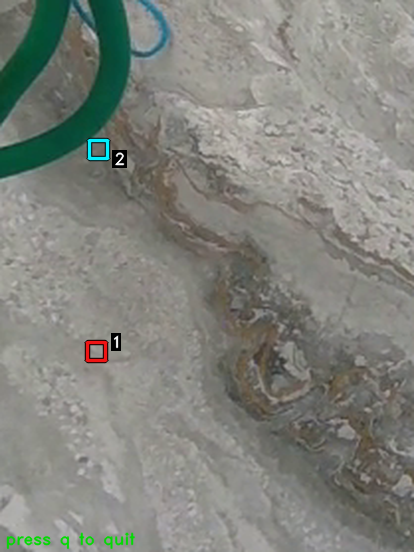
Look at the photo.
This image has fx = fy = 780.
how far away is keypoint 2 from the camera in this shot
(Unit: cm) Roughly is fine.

23 centimeters

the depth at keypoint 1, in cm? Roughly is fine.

21 centimeters

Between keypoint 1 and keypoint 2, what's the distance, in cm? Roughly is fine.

6 centimeters

